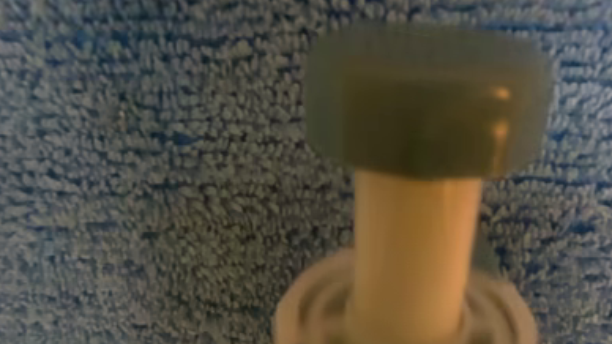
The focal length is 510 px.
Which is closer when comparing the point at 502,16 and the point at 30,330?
the point at 502,16

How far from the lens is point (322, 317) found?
0.087 metres

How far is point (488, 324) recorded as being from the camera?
8.1 centimetres

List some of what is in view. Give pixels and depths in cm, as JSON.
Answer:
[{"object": "blue cloth", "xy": [63, 166], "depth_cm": 10.0}, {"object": "pipette", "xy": [417, 270], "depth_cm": 7.7}]

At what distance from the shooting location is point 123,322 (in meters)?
0.110

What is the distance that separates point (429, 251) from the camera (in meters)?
0.077

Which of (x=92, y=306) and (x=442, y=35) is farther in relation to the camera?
(x=92, y=306)

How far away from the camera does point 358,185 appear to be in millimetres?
82

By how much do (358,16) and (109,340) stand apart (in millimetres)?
85

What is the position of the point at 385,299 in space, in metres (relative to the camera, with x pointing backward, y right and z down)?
(-0.080, 0.013, 0.020)

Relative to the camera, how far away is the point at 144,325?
109 millimetres

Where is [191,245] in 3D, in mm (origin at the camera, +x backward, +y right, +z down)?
(-100, -21, 14)

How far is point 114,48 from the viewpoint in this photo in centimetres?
9.0

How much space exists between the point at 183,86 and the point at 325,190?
29 mm

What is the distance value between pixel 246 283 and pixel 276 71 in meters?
0.041

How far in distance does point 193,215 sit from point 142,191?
0.033 feet

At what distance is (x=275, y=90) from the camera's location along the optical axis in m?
0.086
